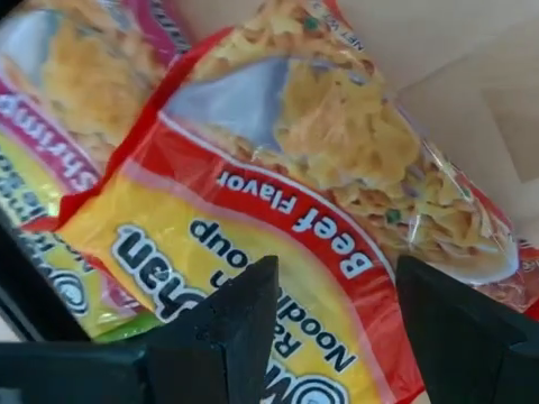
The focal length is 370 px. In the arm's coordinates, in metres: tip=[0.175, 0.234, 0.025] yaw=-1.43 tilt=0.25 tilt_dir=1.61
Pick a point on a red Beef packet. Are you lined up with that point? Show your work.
Red Beef packet: pixel (311, 213)
Spot straight below the gripper: (336, 269)
Gap right in the picture ≈ -0.008 m
Gap up in the picture ≈ 0.016 m
Picture right, in the arm's axes = (cos(yaw), sin(yaw)) = (cos(-1.43), sin(-1.43)) = (0.140, -0.990)
Picture up, in the arm's axes = (-sin(yaw), cos(yaw)) = (0.990, 0.140)
Move = gap right × picture right + gap up × picture up = -0.008 × (0.140, -0.990) + 0.016 × (0.990, 0.140) = (0.015, 0.010) m
Goal = tip + move = (0.175, 0.234) + (0.015, 0.010) = (0.190, 0.244) m
Distance to move = √(0.015² + 0.010²) = 0.018 m
Lined up (within 0.02 m)? 0.018 < 0.02, so yes
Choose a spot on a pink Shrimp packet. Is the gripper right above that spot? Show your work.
Pink Shrimp packet: pixel (47, 112)
Spot straight below the gripper: (336, 269)
Gap right in the picture ≈ -0.108 m
Gap up in the picture ≈ 0.044 m
Picture right, in the arm's axes = (cos(yaw), sin(yaw)) = (cos(-1.43), sin(-1.43)) = (0.140, -0.990)
Picture up, in the arm's axes = (-sin(yaw), cos(yaw)) = (0.990, 0.140)
Move = gap right × picture right + gap up × picture up = -0.108 × (0.140, -0.990) + 0.044 × (0.990, 0.140) = (0.028, 0.113) m
Goal = tip + move = (0.175, 0.234) + (0.028, 0.113) = (0.203, 0.347) m
Distance to move = √(0.028² + 0.113²) = 0.116 m
Lined up (within 0.02 m)? 0.116 ≥ 0.02, so no
